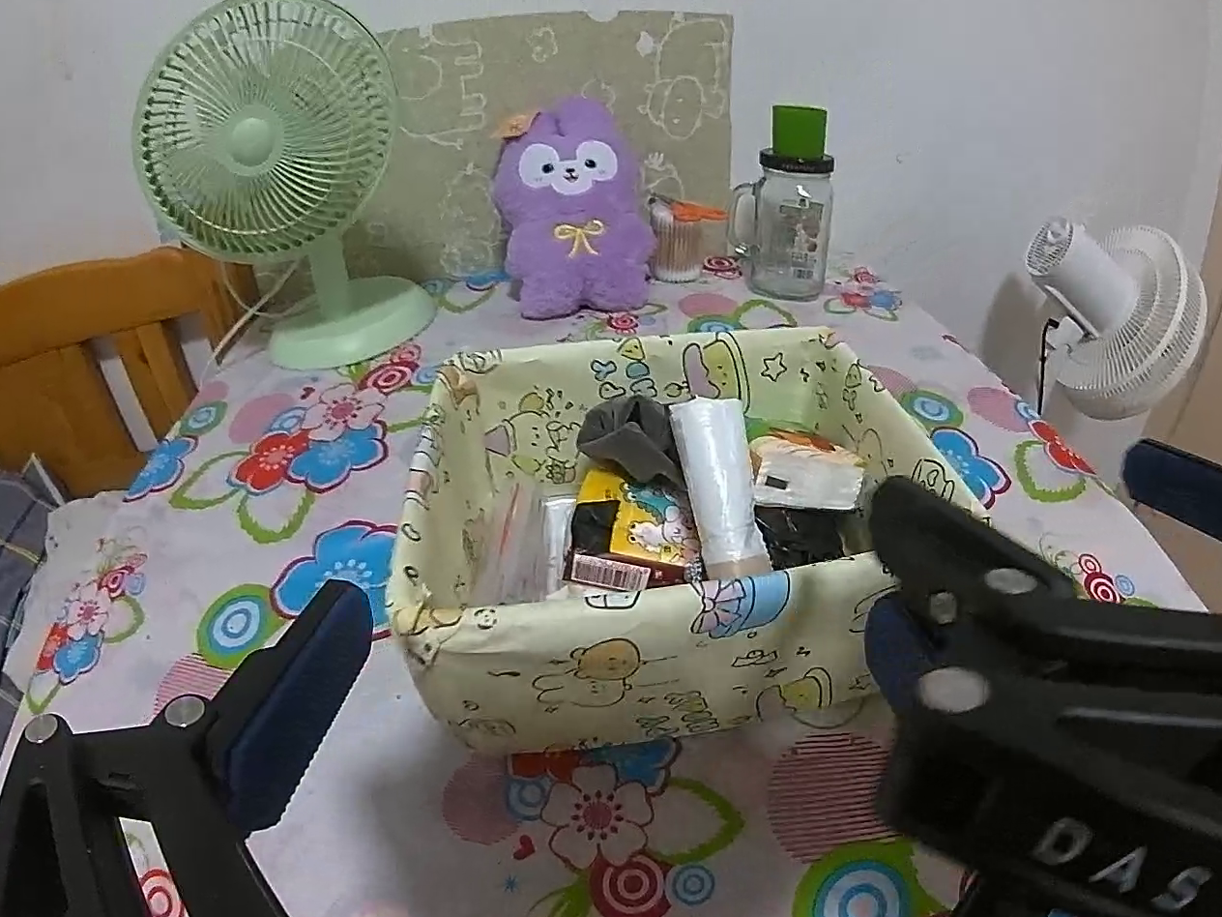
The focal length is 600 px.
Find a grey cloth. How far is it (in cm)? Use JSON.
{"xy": [629, 432], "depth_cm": 24.2}
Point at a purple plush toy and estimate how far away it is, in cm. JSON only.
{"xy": [576, 210], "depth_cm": 50.5}
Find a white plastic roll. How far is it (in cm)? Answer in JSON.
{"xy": [712, 486], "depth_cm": 21.7}
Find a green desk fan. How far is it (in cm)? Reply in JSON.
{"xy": [272, 157], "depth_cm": 33.7}
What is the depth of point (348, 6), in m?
0.454
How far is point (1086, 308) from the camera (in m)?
0.578
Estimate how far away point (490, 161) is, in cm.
57.8
